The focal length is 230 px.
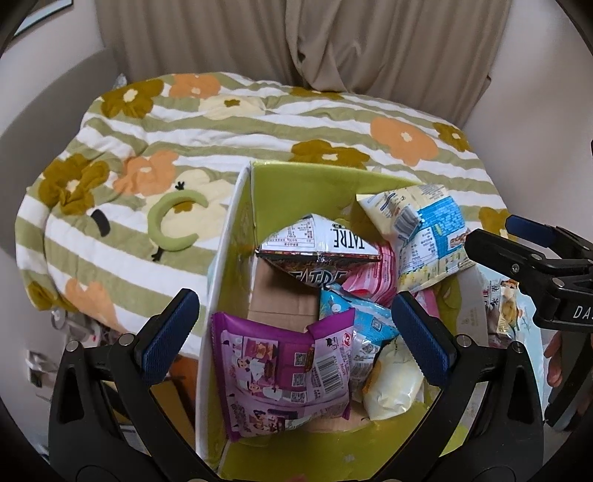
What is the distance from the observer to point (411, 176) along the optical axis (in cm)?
70.0

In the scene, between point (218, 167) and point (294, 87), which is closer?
point (218, 167)

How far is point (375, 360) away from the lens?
19.9cm

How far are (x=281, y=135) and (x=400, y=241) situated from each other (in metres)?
0.648

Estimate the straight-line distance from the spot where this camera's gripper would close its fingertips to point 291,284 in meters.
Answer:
0.166

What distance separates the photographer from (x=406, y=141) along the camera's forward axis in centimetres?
78.7

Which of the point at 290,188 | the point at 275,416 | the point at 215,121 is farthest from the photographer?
the point at 215,121

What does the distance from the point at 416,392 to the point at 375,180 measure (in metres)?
0.238

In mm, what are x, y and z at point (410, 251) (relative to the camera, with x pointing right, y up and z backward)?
(108, -24, -198)

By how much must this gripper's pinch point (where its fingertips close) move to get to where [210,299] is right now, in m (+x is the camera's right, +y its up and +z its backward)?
(-0.062, -0.018, -0.021)

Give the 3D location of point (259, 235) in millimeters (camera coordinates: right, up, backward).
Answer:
(-49, -12, -301)

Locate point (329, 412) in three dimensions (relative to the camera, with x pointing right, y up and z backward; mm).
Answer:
(27, -155, -143)

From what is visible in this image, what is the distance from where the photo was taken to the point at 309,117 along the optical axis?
0.811 metres

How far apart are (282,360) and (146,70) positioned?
146.8 centimetres

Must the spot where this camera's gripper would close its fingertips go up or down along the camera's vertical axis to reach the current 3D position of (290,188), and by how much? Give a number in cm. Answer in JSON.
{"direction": "up", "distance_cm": 7.8}

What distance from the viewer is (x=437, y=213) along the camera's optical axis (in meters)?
0.189

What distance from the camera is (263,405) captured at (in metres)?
0.128

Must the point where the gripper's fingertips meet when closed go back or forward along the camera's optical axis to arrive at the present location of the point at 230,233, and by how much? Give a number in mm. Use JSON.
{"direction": "forward", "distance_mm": 58}

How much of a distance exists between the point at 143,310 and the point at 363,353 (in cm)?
51.1

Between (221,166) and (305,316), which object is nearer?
(305,316)

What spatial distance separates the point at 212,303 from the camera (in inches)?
5.98

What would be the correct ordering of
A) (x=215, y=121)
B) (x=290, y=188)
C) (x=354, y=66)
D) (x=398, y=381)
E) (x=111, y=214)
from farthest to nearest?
1. (x=354, y=66)
2. (x=215, y=121)
3. (x=111, y=214)
4. (x=290, y=188)
5. (x=398, y=381)

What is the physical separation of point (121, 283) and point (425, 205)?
2.151ft

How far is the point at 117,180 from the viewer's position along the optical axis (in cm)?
58.1

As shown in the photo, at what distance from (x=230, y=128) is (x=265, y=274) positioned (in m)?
0.636

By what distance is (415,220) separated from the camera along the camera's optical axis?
0.646 feet

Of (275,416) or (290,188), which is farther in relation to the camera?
(290,188)
